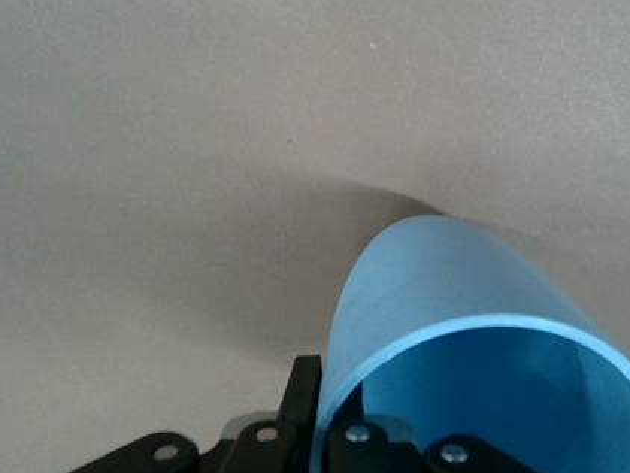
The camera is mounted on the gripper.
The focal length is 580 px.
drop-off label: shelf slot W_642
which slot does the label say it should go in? slot W_642
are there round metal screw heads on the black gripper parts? yes, there are
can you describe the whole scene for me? a light blue, hollow round object sits at the lower right with its open end facing the camera. black gripper fingers with metal screws come in from the bottom, one on each side of its wall. the background is a plain grey-beige surface with a soft shadow and a couple of tiny specks.
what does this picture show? a black gripper has one finger inside a blue, cup-like object and another outside it, over a plain greyish surface.
In this picture, how far from the camera is the surface at (493, 402) in inches? 7.4 inches from the camera.
Distance of the blue cup at (478, 385) from the lens in inches? Close to 7.7 inches.
